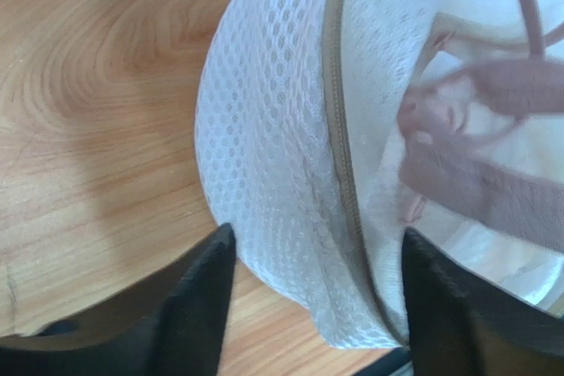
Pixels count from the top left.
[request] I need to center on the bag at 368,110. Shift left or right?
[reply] Right, that's it.
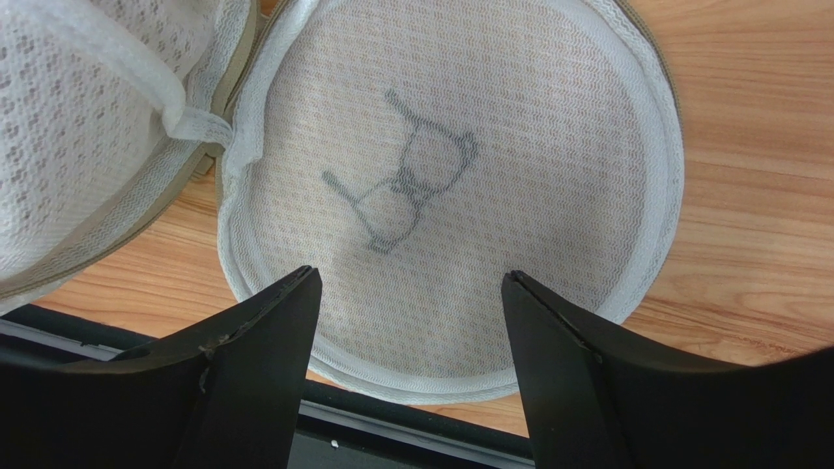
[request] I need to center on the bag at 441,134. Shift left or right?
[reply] Right, that's it.
